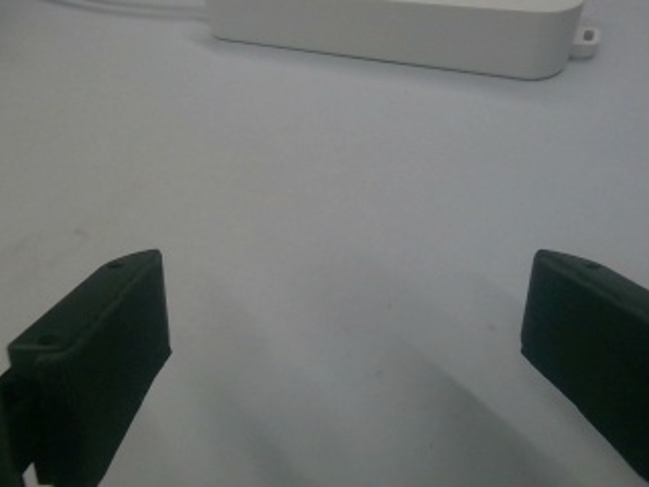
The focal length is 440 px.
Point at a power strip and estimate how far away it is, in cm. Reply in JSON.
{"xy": [503, 37], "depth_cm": 19.5}
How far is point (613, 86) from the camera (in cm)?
19.2
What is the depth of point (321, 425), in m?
0.113
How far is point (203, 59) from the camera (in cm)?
25.5
